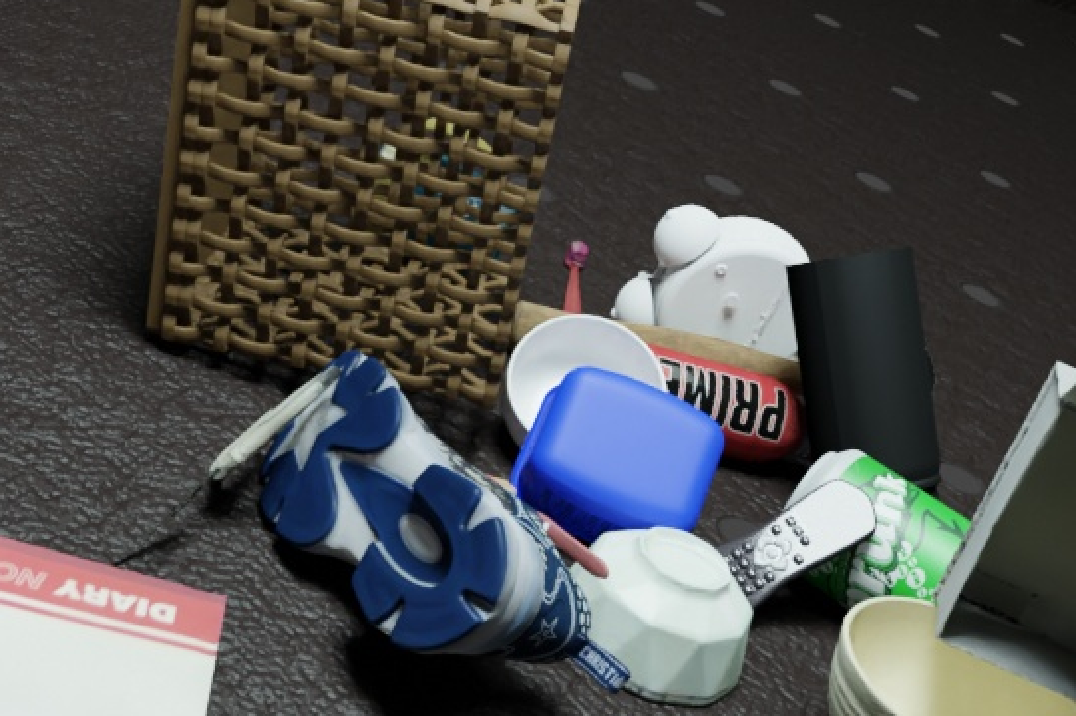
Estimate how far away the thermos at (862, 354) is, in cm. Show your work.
Edge pixels: (896, 247), (923, 489)
Real size across the line of sight ≈ 16.5 cm
Size in the image = √((923 − 896)² + (489 − 247)²) = 244 px
Focal length ≈ 1830 px
Depth = focal length × real size ÷ size in the image = 1830 × 16.5 ÷ 244 = 123.8 cm
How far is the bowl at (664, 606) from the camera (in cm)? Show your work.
Edge pixels: (662, 526), (662, 702)
Real size across the line of sight ≈ 9.9 cm
Size in the image = 702 − 526 = 176 px
Depth = focal length × real size ÷ size in the image = 1830 × 9.9 ÷ 176 = 102.9 cm
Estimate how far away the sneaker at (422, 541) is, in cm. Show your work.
Edge pixels: (311, 396), (618, 688)
Real size across the line of sight ≈ 22.8 cm
Size in the image = √((618 − 311)² + (688 − 396)²) = 424 px
Depth = focal length × real size ÷ size in the image = 1830 × 22.8 ÷ 424 = 98.4 cm
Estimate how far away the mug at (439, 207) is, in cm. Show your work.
Edge pixels: (354, 152), (535, 201)
Real size across the line of sight ≈ 13.6 cm
Size in the image = √((535 − 354)² + (201 − 152)²) = 188 px
Depth = focal length × real size ÷ size in the image = 1830 × 13.6 ÷ 188 = 132.4 cm
